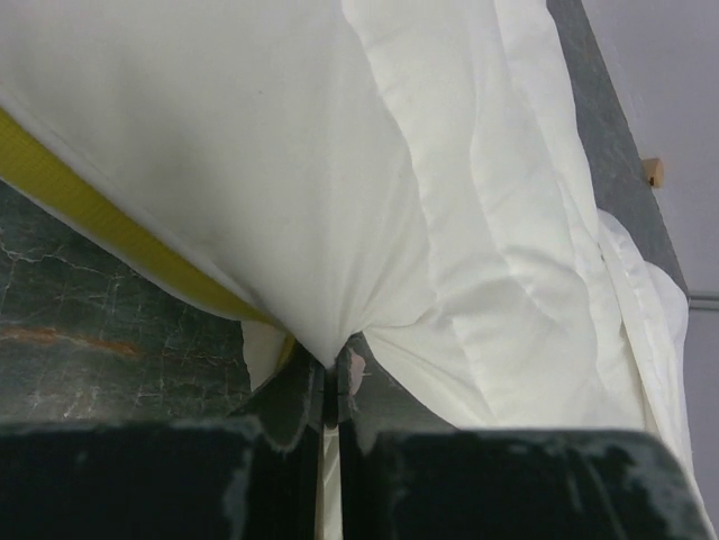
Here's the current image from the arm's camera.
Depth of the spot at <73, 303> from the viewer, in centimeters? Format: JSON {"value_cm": 19.1}
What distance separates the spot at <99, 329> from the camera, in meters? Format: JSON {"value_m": 0.198}
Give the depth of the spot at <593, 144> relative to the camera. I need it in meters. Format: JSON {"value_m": 0.560}
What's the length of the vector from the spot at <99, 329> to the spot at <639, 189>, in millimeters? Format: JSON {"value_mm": 704}
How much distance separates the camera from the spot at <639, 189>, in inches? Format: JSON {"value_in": 26.8}
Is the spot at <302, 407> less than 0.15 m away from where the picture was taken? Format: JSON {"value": true}
